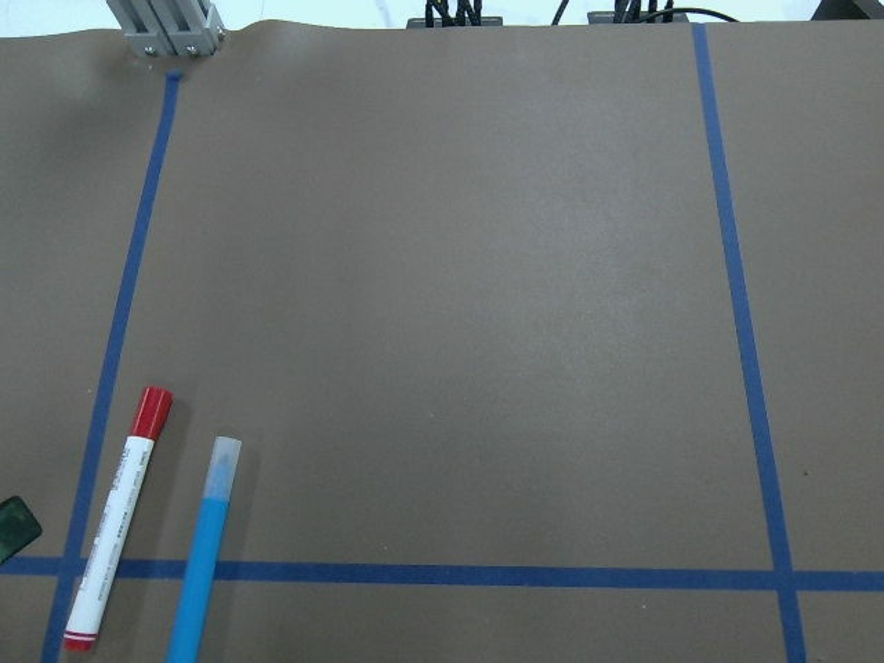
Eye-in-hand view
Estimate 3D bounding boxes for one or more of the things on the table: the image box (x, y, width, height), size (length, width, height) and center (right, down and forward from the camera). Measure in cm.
red and white marker: [64, 387, 109, 264], [14.3, 1.8, 1.5], [-18.1, 10.2, 36.4] cm

